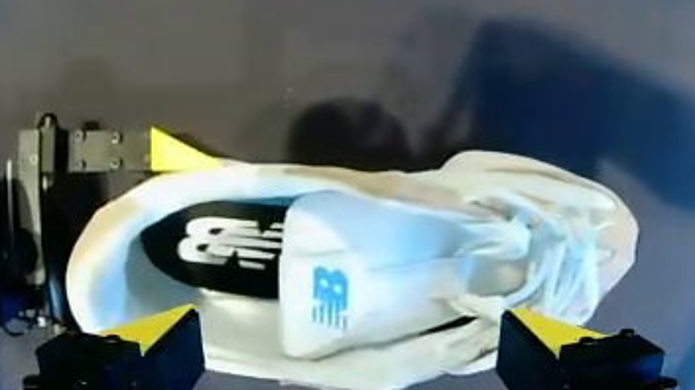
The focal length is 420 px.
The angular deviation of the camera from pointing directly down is 8 degrees.
